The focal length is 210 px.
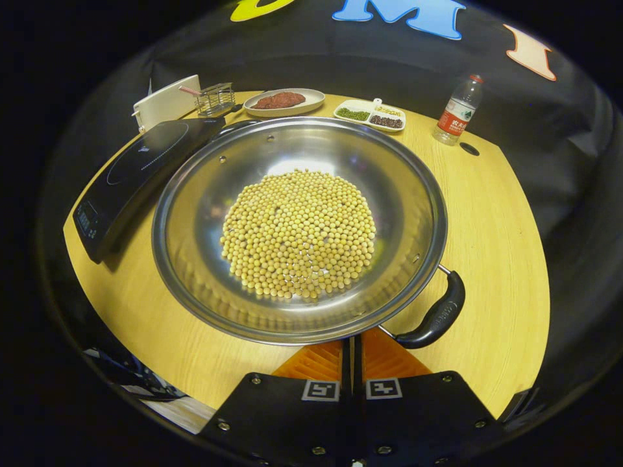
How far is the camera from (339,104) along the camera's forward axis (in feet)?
1.499

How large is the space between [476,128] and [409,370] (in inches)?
26.72

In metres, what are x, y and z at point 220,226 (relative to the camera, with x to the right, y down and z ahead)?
(-0.092, -0.008, 0.196)

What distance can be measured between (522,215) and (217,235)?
0.492 m

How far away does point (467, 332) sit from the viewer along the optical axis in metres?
0.150

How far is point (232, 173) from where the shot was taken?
21.3 centimetres

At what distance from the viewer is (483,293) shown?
17.4cm

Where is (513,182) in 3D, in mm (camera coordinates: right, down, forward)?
(455, -143, 296)

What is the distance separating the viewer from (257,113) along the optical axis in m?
0.376

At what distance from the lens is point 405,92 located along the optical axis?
16.14 inches

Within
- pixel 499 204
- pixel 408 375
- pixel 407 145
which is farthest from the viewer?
pixel 407 145

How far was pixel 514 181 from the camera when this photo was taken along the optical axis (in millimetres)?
297

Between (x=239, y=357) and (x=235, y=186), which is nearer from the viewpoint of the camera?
(x=239, y=357)

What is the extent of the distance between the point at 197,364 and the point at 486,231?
0.412 meters

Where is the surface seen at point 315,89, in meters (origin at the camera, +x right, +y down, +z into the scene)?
(-0.015, -0.515, 0.510)

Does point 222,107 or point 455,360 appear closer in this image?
point 455,360

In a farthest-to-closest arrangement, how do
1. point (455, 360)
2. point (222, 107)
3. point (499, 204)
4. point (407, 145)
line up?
point (222, 107) → point (407, 145) → point (499, 204) → point (455, 360)

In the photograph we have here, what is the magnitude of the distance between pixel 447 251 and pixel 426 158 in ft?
0.724

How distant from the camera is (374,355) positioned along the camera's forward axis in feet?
0.279

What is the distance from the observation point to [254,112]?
0.376 metres

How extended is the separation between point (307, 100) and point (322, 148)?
1.273 feet

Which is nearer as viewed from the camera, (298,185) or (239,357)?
(239,357)

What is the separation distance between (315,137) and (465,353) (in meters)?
0.315
